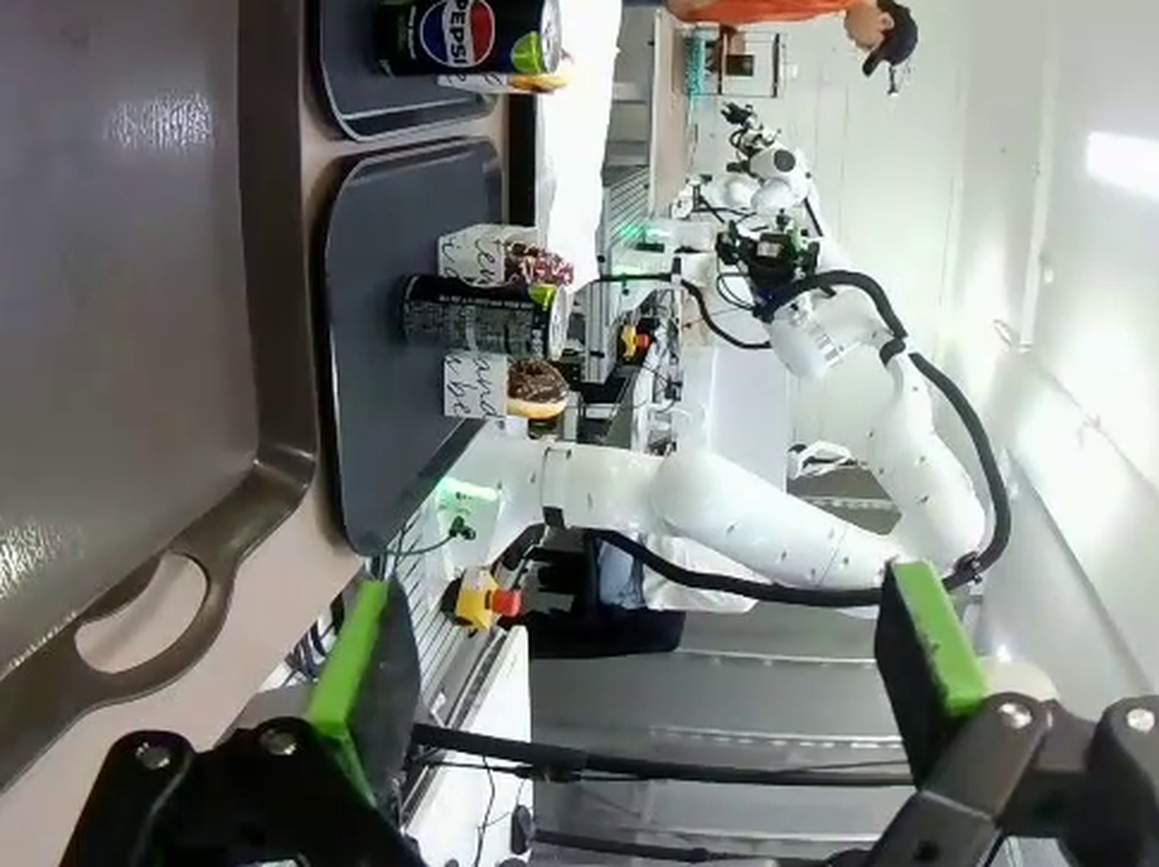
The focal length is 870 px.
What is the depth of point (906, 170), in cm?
353.1
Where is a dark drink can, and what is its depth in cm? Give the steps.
Pixel: (452, 314)
Endpoints: (482, 349), (487, 287)
Span in the image = √((487 - 482)² + (349 - 287)²) = 62 px
True span ≈ 4.5 cm
Distance = focal length · true span / span in the image = 870 · 4.5 / 62 = 63.1 cm
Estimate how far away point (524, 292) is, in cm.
63.3
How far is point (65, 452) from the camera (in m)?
0.275
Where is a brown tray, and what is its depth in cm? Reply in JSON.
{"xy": [80, 378], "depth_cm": 28.3}
